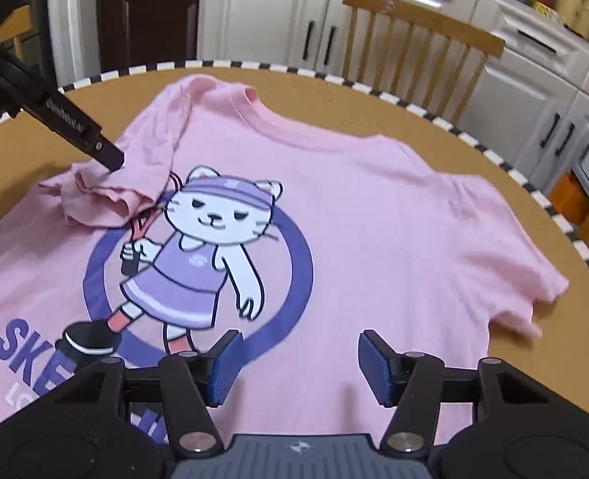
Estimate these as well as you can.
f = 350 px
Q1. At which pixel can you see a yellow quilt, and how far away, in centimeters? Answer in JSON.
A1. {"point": null, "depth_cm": null}

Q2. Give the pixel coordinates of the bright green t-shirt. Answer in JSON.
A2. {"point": null}

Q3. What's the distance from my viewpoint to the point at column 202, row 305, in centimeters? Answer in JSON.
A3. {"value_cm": 20.5}

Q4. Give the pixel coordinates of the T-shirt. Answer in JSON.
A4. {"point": [385, 213]}

